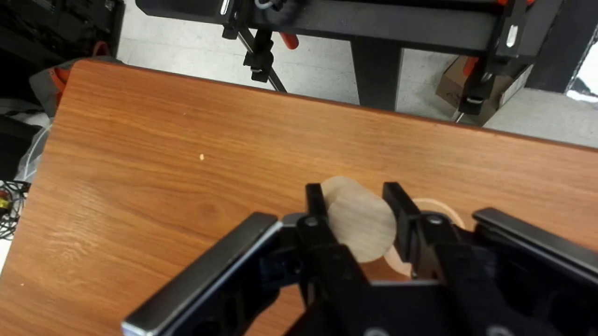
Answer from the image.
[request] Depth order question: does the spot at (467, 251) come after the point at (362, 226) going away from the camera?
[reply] no
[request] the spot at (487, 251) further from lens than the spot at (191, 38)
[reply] no
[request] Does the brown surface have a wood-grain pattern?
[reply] Yes, it does.
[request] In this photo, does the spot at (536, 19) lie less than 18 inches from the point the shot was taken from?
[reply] yes
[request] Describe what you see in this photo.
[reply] A black gripper reaches in from the bottom of the view and has a pale, rounded object between its fingers, above a brown wood-grain surface. Another pale, round item is partly hidden behind the gripper. Beyond the edge of the surface are a black frame with clamps and a light grey floor.
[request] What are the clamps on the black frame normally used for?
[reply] Holding things firmly in place.
